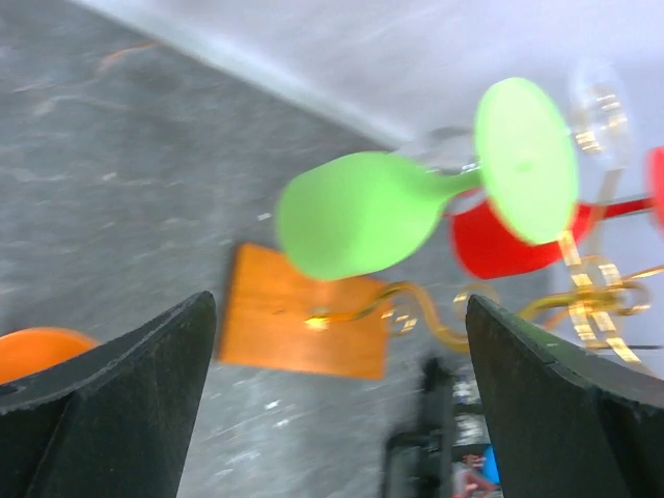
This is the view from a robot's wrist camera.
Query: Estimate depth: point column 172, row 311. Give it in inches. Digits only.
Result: 5.0
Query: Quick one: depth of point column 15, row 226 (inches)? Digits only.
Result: 14.4
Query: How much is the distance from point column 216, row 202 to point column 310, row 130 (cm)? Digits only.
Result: 16.1
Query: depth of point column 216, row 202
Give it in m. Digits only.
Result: 0.469
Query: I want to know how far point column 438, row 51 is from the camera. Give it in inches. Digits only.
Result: 19.1
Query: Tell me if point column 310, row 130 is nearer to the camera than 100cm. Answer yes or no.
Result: yes
